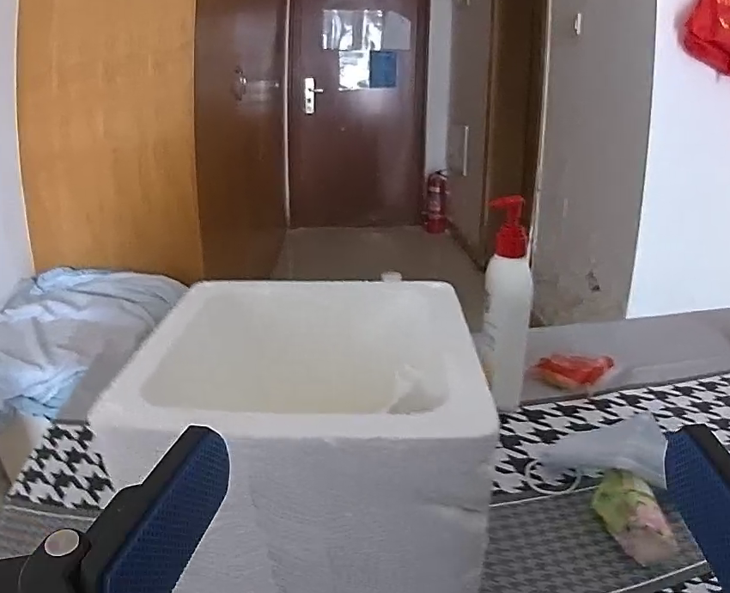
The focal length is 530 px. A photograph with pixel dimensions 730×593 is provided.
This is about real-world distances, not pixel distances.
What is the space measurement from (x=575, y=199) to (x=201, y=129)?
1.32m

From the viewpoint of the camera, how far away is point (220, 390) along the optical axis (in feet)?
1.11

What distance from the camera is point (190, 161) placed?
136.7 centimetres

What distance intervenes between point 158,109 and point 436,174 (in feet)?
9.11

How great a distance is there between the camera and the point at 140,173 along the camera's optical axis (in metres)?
1.37

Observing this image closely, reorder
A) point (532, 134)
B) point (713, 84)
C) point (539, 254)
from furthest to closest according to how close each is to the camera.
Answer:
point (532, 134)
point (539, 254)
point (713, 84)

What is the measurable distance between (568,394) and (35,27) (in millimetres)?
1614

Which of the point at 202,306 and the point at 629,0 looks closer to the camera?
the point at 202,306

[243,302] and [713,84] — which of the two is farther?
[713,84]

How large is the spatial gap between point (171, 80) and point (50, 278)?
679 mm

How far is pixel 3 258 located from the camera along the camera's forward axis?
4.116ft

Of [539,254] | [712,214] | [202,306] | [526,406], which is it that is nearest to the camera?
[202,306]

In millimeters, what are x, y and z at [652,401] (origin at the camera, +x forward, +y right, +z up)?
(473, 288, -111)

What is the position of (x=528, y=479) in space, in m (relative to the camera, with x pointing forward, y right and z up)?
(0.393, 0.128, -0.149)

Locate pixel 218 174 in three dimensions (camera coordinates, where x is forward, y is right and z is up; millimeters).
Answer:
(1649, -485, 390)

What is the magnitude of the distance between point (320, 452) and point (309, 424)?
0.01 meters

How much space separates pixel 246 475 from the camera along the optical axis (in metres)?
0.21

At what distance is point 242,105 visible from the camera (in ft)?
6.70

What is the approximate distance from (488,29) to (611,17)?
4.687ft

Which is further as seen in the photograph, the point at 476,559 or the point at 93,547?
the point at 476,559

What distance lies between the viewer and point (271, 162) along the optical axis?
3032 millimetres

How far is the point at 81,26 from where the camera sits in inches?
46.94

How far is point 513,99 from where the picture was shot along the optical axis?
104.79 inches
